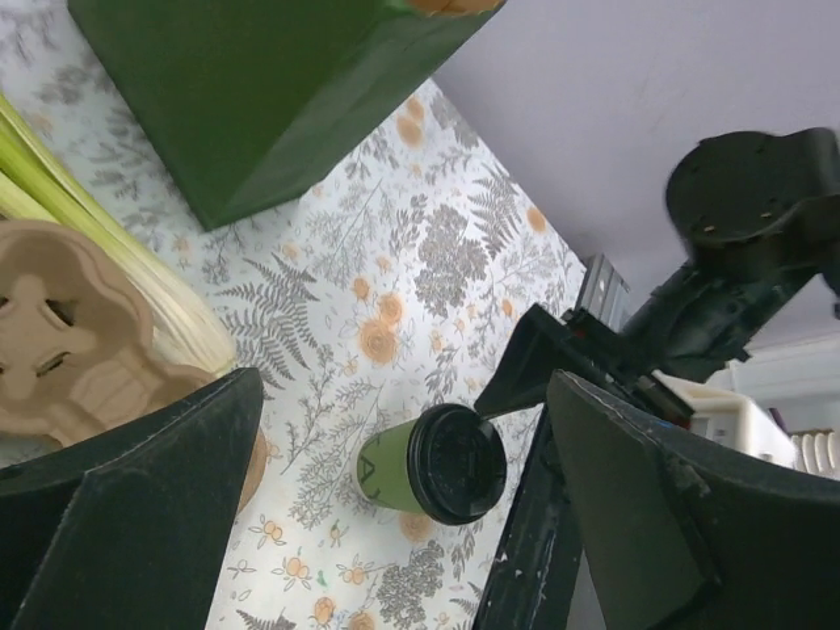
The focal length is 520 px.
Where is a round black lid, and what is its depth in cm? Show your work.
Position in the image: (456, 452)
Endpoints: (457, 404), (457, 524)
Span in pixels = 524 - 404 = 120 px
Real span ≈ 8.7 cm
Distance from the camera = focal length * real span / span in pixels = 520 * 8.7 / 120 = 37.7 cm
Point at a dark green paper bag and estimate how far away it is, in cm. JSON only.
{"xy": [252, 95], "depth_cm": 30.8}
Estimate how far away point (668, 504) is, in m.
0.081
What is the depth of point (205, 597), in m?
0.112
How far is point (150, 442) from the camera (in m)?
0.089
